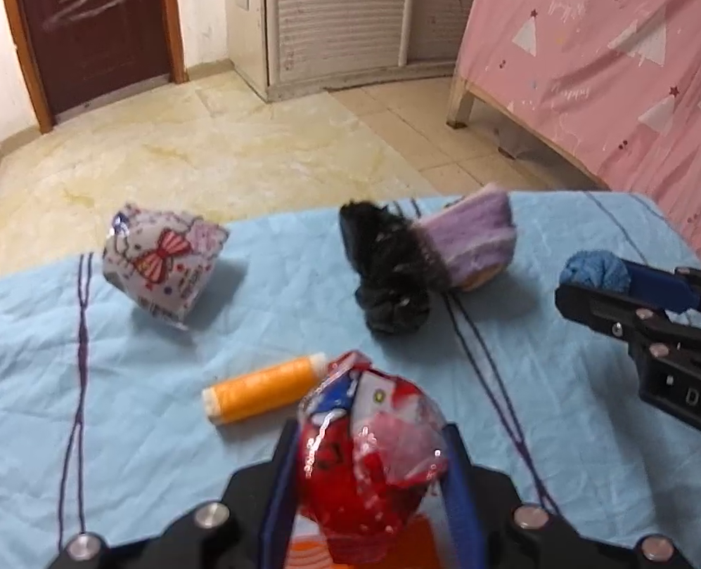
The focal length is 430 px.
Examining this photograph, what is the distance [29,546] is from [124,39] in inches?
99.28

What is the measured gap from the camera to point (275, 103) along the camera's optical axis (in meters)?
1.971

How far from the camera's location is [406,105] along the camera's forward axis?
201.1cm

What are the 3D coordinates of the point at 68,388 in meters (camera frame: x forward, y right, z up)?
(0.181, -0.143, -0.048)

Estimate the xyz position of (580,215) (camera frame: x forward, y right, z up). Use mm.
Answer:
(289, 170, 56)

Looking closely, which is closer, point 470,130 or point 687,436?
point 687,436

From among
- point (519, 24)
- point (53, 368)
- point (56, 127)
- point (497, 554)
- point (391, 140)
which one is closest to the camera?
point (497, 554)

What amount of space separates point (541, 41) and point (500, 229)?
4.986ft

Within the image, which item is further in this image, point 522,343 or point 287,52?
point 287,52

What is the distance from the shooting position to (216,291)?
22.4 cm

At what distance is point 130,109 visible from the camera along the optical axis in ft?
6.507

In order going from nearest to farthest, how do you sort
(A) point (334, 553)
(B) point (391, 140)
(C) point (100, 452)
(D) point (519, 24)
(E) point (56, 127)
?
1. (A) point (334, 553)
2. (C) point (100, 452)
3. (D) point (519, 24)
4. (B) point (391, 140)
5. (E) point (56, 127)

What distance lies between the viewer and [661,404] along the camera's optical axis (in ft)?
0.353

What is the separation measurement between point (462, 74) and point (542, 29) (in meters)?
0.467

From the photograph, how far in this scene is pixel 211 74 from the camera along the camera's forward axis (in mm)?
2240

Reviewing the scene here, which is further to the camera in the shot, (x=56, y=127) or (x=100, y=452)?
(x=56, y=127)

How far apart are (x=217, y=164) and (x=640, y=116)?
5.023ft

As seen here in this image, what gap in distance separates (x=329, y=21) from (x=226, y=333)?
6.703 feet

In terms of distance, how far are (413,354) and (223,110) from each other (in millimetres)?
2035

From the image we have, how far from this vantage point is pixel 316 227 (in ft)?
0.847

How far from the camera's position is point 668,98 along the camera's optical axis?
985 millimetres

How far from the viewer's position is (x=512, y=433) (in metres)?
0.180

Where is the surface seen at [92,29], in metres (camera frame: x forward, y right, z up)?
(1.708, -1.370, 1.399)
